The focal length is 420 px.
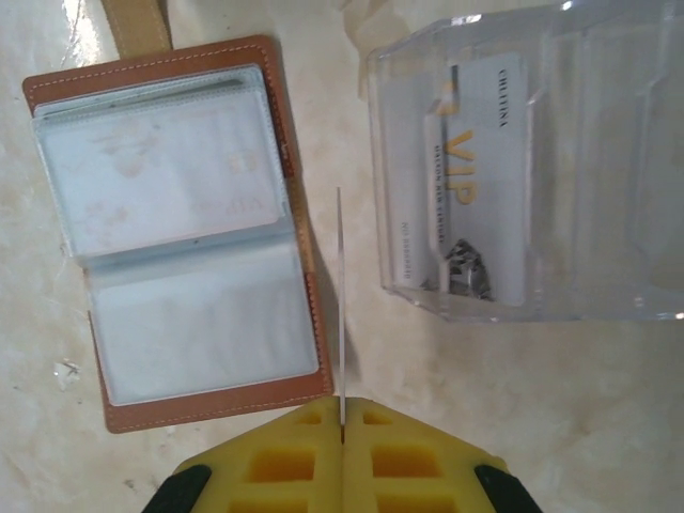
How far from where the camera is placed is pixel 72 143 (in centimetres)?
16.7

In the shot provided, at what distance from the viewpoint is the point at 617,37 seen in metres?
0.17

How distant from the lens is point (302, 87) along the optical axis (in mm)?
175

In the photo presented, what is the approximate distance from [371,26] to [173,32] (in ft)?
0.26

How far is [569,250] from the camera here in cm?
19.6

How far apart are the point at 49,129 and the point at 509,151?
0.18 m

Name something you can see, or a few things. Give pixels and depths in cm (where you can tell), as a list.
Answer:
- faint pale card [160, 171]: 17.1 cm
- white VIP card [470, 182]: 15.2 cm
- clear plastic tray [631, 160]
- thin pale credit card [340, 288]: 19.6 cm

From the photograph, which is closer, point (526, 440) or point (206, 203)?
point (206, 203)

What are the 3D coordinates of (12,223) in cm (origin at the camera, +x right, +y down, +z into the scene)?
(-14.7, -1.7, 18.5)

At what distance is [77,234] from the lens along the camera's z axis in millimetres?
174

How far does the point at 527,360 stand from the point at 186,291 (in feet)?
0.55

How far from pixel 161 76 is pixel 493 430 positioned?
0.23 m

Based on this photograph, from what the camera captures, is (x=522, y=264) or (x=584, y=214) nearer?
(x=522, y=264)

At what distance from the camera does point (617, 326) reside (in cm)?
20.7

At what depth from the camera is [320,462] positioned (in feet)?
0.21

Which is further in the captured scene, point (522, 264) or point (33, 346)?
point (33, 346)

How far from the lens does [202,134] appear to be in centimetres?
16.9

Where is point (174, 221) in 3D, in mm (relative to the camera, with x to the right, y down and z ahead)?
(-70, -16, 176)
